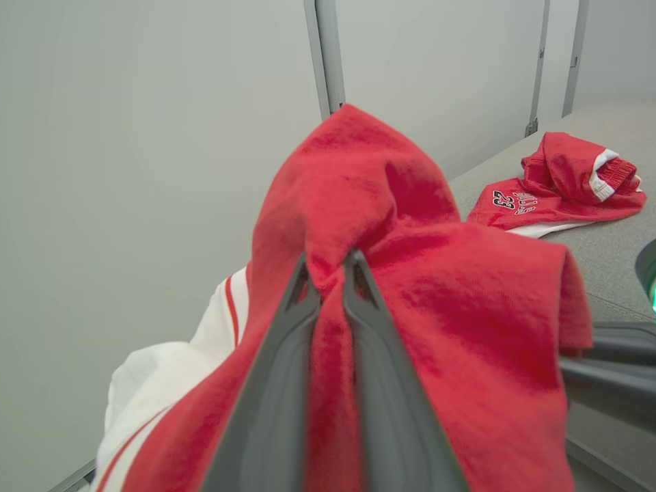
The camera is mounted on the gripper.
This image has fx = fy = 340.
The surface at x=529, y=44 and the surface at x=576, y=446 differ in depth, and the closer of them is the surface at x=576, y=446.
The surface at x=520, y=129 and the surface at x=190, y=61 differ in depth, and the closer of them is the surface at x=190, y=61.
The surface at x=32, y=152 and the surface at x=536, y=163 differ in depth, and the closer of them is the surface at x=32, y=152.
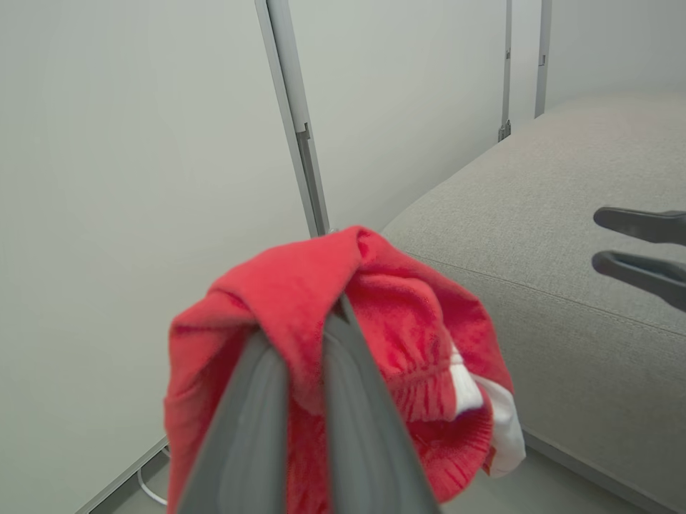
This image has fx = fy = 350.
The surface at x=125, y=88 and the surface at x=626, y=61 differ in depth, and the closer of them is the surface at x=125, y=88.
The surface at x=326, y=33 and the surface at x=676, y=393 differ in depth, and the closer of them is the surface at x=676, y=393.
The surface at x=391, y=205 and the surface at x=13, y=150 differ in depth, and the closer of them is the surface at x=13, y=150.
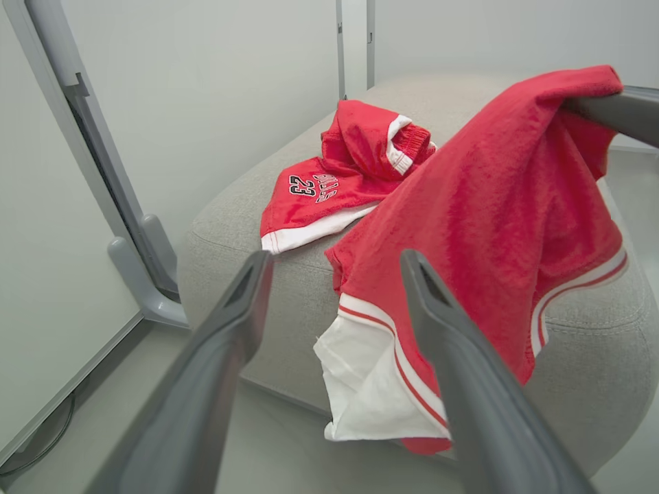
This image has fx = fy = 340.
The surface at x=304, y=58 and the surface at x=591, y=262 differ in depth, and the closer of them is the surface at x=591, y=262.
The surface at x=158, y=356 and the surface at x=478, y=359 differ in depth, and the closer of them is the surface at x=478, y=359.
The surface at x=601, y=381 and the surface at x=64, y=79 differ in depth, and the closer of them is the surface at x=601, y=381.
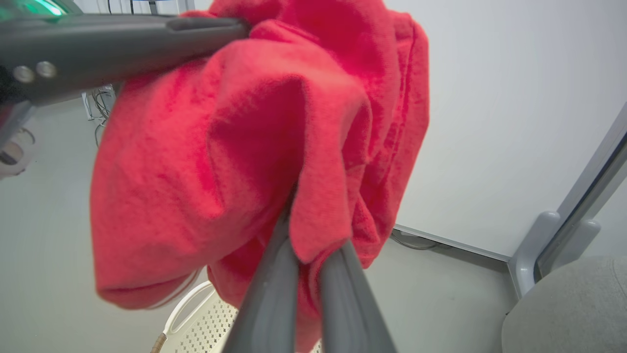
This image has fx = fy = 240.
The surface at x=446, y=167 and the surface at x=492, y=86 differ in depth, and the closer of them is the surface at x=492, y=86.
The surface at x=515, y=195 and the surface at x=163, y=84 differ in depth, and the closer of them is the surface at x=163, y=84.
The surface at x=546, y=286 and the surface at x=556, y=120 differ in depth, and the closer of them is the surface at x=546, y=286.
